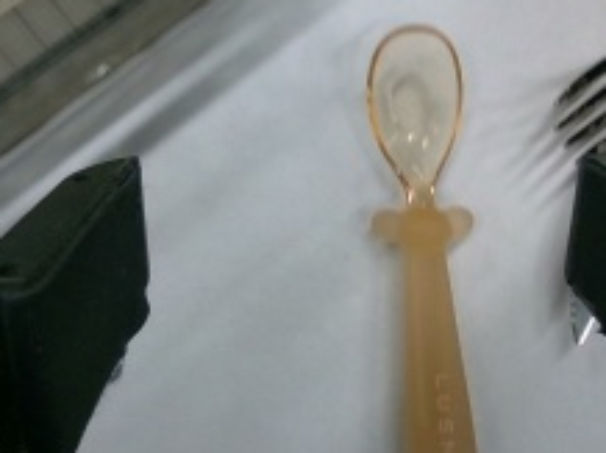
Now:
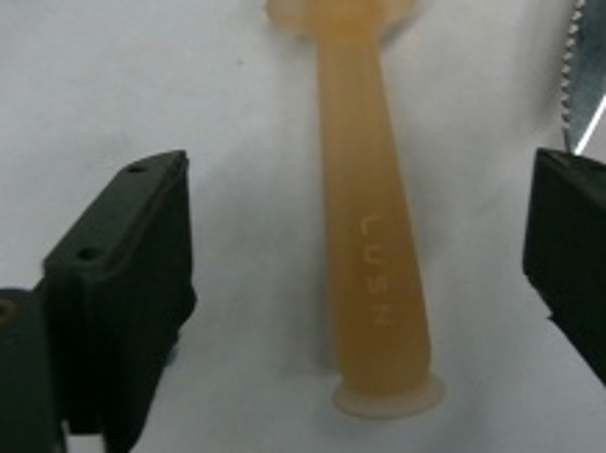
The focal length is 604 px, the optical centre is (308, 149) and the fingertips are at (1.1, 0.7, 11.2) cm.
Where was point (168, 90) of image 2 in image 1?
[294, 271]
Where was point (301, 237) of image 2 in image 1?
[382, 387]
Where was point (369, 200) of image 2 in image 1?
[440, 362]
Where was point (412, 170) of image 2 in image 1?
[467, 343]
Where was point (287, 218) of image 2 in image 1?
[371, 371]
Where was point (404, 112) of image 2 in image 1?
[461, 300]
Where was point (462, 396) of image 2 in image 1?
out of view
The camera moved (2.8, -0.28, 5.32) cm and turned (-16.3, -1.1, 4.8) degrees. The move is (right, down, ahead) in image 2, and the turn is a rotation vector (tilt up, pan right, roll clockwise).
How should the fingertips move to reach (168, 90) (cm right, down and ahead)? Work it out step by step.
In image 1: (294, 271)
Lens distortion: small
With the camera's turn undone = (294, 271) rotated by (16.3, 1.1, -4.8) degrees = (309, 98)
Disparity in x = 309 - 168 = 141 px
Pixels from centre = 309 - 308 = 1 px
Depth = (focal length * move right - pixels from centre * move ahead) / disparity = (604 * 2.8 - 1 * 5.32) / 141 = (1691.2 - 5.32) / 141 = 1685.88 / 141 = 12.0 cm
Right of the camera = (x - centre x) * depth / focal length = (168 - 308) * 12.0 / 604 = -2.8 cm
Down from the camera = (y - centre y) * depth / focal length = (90 - 149) * 12.0 / 604 = -1.2 cm
From the fingertips = (right, down, depth) - fingertips = (-2.8, -1.2, 12.0) - (1.1, 0.7, 11.2) = (-3.9, -1.9, 0.8) cm
Between the fingers? maybe
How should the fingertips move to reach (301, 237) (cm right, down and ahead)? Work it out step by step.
In image 1: (382, 387)
Lens distortion: small
With the camera's turn undone = (382, 387) rotated by (16.3, 1.1, -4.8) degrees = (400, 198)
Disparity in x = 400 - 301 = 99 px
Pixels from centre = 400 - 308 = 92 px
Depth = (focal length * move right - pixels from centre * move ahead) / disparity = (604 * 2.8 - 92 * 5.32) / 99 = (1691.2 - 489.44) / 99 = 1201.76 / 99 = 12.1 cm
Right of the camera = (x - centre x) * depth / focal length = (301 - 308) * 12.1 / 604 = -0.1 cm
Down from the camera = (y - centre y) * depth / focal length = (237 - 149) * 12.1 / 604 = 1.8 cm
From the fingertips = (right, down, depth) - fingertips = (-0.1, 1.8, 12.1) - (1.1, 0.7, 11.2) = (-1.2, 1.1, 0.9) cm
Between the fingers? maybe
